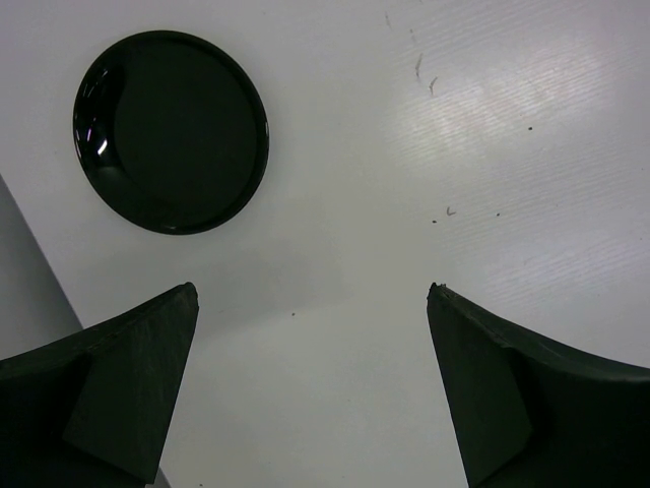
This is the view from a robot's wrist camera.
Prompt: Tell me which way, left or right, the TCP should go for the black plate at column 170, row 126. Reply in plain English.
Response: The black plate at column 170, row 126 is positioned to the gripper's left.

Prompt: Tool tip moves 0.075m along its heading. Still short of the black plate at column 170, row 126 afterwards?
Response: Yes.

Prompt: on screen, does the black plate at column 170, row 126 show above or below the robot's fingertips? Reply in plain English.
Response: In the picture, the black plate at column 170, row 126 is above the robot's fingertips.

